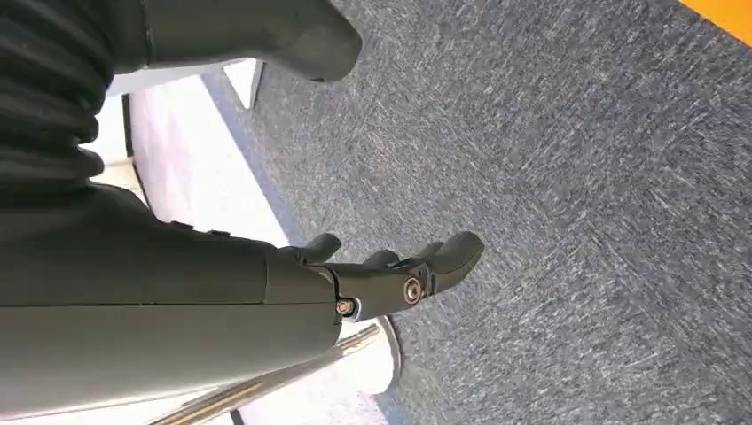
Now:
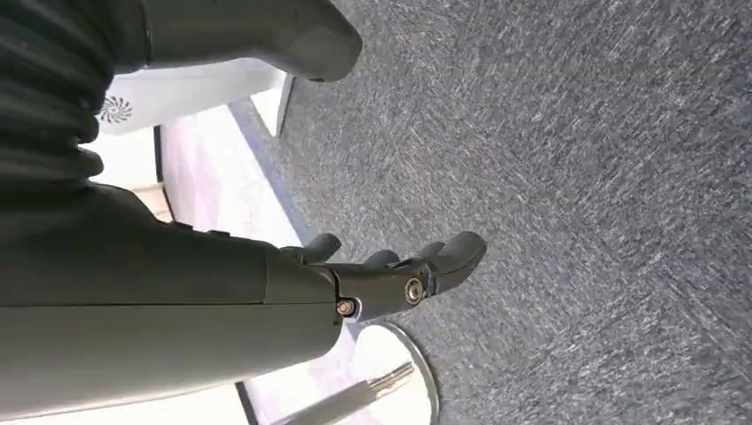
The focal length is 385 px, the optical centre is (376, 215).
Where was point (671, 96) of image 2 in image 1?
[597, 71]
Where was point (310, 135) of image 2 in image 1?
[283, 108]
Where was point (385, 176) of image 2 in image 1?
[353, 147]
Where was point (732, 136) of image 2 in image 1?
[642, 107]
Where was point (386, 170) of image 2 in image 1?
[354, 141]
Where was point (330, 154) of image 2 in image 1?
[302, 126]
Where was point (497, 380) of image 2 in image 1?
[451, 333]
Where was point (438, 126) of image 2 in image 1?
[402, 98]
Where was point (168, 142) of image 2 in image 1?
[137, 113]
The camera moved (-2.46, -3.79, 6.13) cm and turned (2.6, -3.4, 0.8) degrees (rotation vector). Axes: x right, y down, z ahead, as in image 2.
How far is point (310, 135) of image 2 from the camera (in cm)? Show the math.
Match in image 1: (283, 108)
Lens distortion: small
With the camera's turn undone = (283, 108) rotated by (-2.6, 3.4, -0.8) degrees = (306, 129)
Shift in y = 129 - 135 = -6 px, too small to triangulate
Estimated depth: about 129.2 cm
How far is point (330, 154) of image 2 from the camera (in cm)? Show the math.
Match in image 1: (302, 126)
Lens distortion: small
With the camera's turn undone = (302, 126) rotated by (-2.6, 3.4, -0.8) degrees = (325, 146)
Shift in y = 146 - 154 = -8 px, too small to triangulate
Estimated depth: about 121.6 cm
